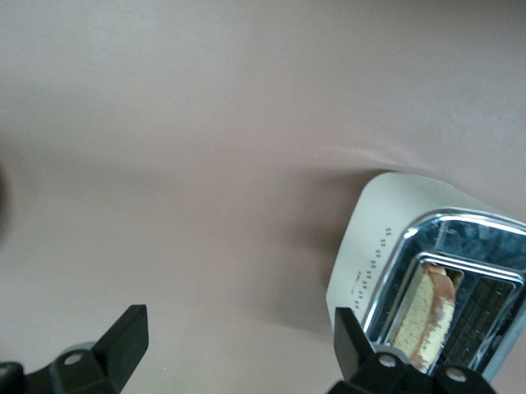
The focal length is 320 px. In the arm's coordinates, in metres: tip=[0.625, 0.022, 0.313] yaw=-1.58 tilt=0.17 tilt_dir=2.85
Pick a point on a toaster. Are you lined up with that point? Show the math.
Toaster: at (412, 222)
Going straight down, the gripper lands at: (265, 179)
Gap right in the image ≈ 0.145 m
Gap up in the image ≈ -0.005 m
Image right, in the arm's axes = (cos(yaw), sin(yaw)) = (cos(-1.58), sin(-1.58)) = (-0.009, -1.000)
Image up, in the arm's axes = (-sin(yaw), cos(yaw)) = (1.000, -0.009)
Move = gap right · image right + gap up · image up = 0.145 · (-0.009, -1.000) + (-0.005) · (1.000, -0.009) = (-0.006, -0.145) m
New position = tip + move = (0.625, 0.022) + (-0.006, -0.145) = (0.619, -0.123) m
Distance to move = √((-0.006)² + (-0.145)²) = 0.145 m
Lined up (within 0.02 m)? 0.145 ≥ 0.02, so no
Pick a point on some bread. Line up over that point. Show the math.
Bread: at (426, 311)
Going straight down, the gripper lands at: (265, 179)
Gap right in the image ≈ 0.156 m
Gap up in the image ≈ -0.083 m
Image right, in the arm's axes = (cos(yaw), sin(yaw)) = (cos(-1.58), sin(-1.58)) = (-0.009, -1.000)
Image up, in the arm's axes = (-sin(yaw), cos(yaw)) = (1.000, -0.009)
Move = gap right · image right + gap up · image up = 0.156 · (-0.009, -1.000) + (-0.083) · (1.000, -0.009) = (-0.084, -0.155) m
New position = tip + move = (0.625, 0.022) + (-0.084, -0.155) = (0.541, -0.133) m
Distance to move = √((-0.084)² + (-0.155)²) = 0.176 m
Already lined up (within 0.02 m)? 0.176 ≥ 0.02, so no
